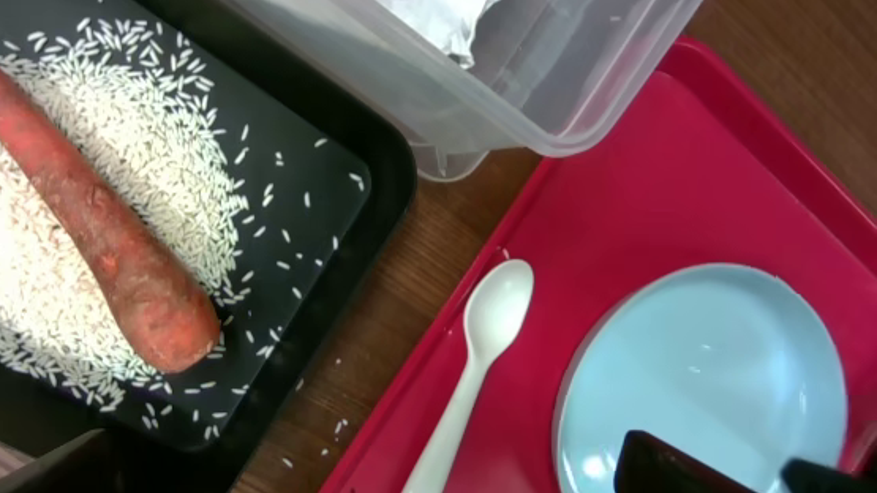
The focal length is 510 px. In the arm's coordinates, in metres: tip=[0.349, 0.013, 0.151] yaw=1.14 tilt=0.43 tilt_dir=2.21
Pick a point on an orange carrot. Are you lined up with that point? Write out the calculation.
Orange carrot: pixel (87, 212)
Where the gripper would land: (300, 322)
Offset right in the picture ≈ -0.085 m
Offset up in the picture ≈ 0.049 m
Picture right, in the arm's axes = (cos(yaw), sin(yaw)) = (cos(1.14), sin(1.14)) = (0.418, 0.909)
Picture up, in the arm's axes = (-sin(yaw), cos(yaw)) = (-0.909, 0.418)
Move = offset right * picture right + offset up * picture up = -0.085 * (0.418, 0.909) + 0.049 * (-0.909, 0.418) = (-0.080, -0.057) m
New position = tip + move = (0.349, 0.013) + (-0.080, -0.057) = (0.269, -0.044) m
Length of the move = sqrt((-0.080)^2 + (-0.057)^2) = 0.098 m
Lined up (within 0.02 m)? 0.098 >= 0.02, so no
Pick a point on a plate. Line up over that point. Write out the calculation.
Plate: pixel (702, 403)
Where the gripper would land: (300, 322)
Offset right in the picture ≈ 0.240 m
Offset up in the picture ≈ -0.057 m
Picture right, in the arm's axes = (cos(yaw), sin(yaw)) = (cos(1.14), sin(1.14)) = (0.418, 0.909)
Picture up, in the arm's axes = (-sin(yaw), cos(yaw)) = (-0.909, 0.418)
Move = offset right * picture right + offset up * picture up = 0.240 * (0.418, 0.909) + (-0.057) * (-0.909, 0.418) = (0.152, 0.194) m
New position = tip + move = (0.349, 0.013) + (0.152, 0.194) = (0.501, 0.207) m
Length of the move = sqrt(0.152^2 + 0.194^2) = 0.246 m
Lined up before the move (within 0.02 m)? 0.246 >= 0.02, so no
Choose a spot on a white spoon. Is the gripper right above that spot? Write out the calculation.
White spoon: pixel (466, 392)
Where the gripper would land: (300, 322)
Offset right in the picture ≈ 0.085 m
Offset up in the picture ≈ -0.038 m
Picture right, in the arm's axes = (cos(yaw), sin(yaw)) = (cos(1.14), sin(1.14)) = (0.418, 0.909)
Picture up, in the arm's axes = (-sin(yaw), cos(yaw)) = (-0.909, 0.418)
Move = offset right * picture right + offset up * picture up = 0.085 * (0.418, 0.909) + (-0.038) * (-0.909, 0.418) = (0.070, 0.061) m
New position = tip + move = (0.349, 0.013) + (0.070, 0.061) = (0.419, 0.074) m
Length of the move = sqrt(0.070^2 + 0.061^2) = 0.093 m
Lined up (within 0.02 m)? 0.093 >= 0.02, so no
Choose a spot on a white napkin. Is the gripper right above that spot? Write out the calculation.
White napkin: pixel (451, 15)
Where the gripper would land: (300, 322)
Offset right in the picture ≈ 0.063 m
Offset up in the picture ≈ 0.138 m
Picture right, in the arm's axes = (cos(yaw), sin(yaw)) = (cos(1.14), sin(1.14)) = (0.418, 0.909)
Picture up, in the arm's axes = (-sin(yaw), cos(yaw)) = (-0.909, 0.418)
Move = offset right * picture right + offset up * picture up = 0.063 * (0.418, 0.909) + 0.138 * (-0.909, 0.418) = (-0.099, 0.115) m
New position = tip + move = (0.349, 0.013) + (-0.099, 0.115) = (0.250, 0.128) m
Length of the move = sqrt((-0.099)^2 + 0.115^2) = 0.152 m
Lined up (within 0.02 m)? 0.152 >= 0.02, so no
